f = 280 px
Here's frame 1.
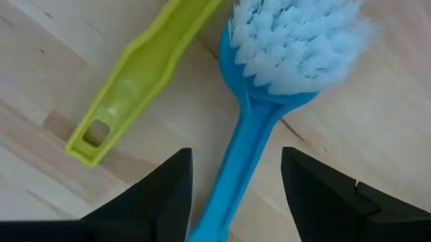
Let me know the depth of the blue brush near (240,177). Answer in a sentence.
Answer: It's roughly 117 mm from the lens.
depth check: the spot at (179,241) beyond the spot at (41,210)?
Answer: No.
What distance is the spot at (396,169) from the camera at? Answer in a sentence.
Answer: That's 136 mm.
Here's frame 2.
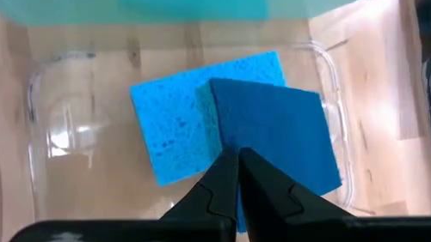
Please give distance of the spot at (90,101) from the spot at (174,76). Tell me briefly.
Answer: About 57 mm.
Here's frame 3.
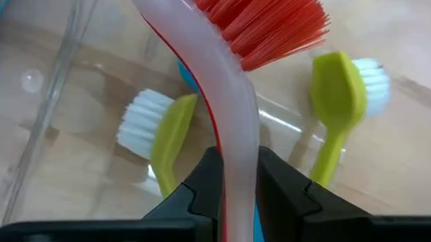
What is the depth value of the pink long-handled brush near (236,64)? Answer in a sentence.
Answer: That's 102 mm.
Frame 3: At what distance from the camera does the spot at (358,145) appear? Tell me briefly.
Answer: Maybe 196 mm.
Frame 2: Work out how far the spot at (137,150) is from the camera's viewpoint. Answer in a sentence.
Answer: The spot at (137,150) sits about 183 mm away.
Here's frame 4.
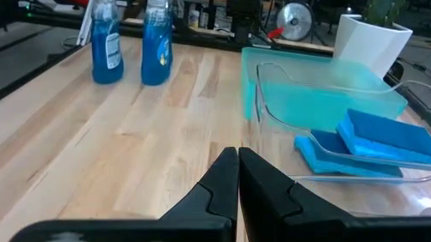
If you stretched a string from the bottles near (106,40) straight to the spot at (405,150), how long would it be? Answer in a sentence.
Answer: The distance is about 460 mm.
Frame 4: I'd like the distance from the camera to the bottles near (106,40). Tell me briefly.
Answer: Roughly 459 mm.
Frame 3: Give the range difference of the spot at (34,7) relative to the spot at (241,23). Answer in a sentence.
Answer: It's 75 mm deeper.
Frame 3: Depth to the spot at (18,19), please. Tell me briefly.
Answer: Roughly 171 mm from the viewpoint.
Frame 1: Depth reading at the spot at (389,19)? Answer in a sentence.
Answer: I'd say 103 mm.
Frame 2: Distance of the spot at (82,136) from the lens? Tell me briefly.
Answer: 174 mm, roughly.
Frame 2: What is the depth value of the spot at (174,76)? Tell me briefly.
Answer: 168 mm from the camera.
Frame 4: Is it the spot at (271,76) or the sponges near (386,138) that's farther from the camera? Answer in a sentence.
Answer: The spot at (271,76) is farther.
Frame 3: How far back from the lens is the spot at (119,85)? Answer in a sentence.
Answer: The depth is 178 mm.
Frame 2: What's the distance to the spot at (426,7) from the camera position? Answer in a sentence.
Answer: Its depth is about 286 mm.
